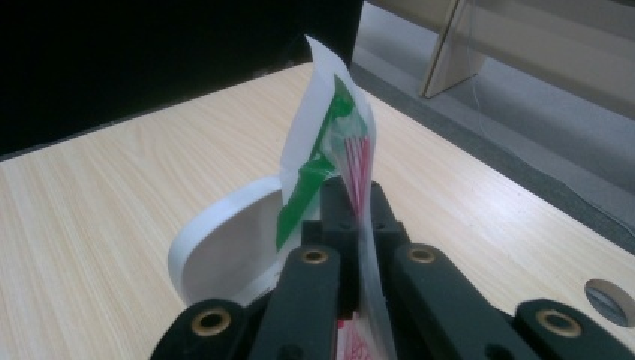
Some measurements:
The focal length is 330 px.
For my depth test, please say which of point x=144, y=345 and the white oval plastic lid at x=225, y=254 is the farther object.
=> point x=144, y=345
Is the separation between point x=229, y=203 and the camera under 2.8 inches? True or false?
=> false
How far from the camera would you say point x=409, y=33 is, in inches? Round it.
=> about 94 inches
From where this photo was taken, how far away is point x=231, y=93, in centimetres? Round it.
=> about 52 centimetres
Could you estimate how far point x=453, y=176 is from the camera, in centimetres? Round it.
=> about 43 centimetres
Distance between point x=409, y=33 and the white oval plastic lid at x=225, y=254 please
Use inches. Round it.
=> about 102 inches
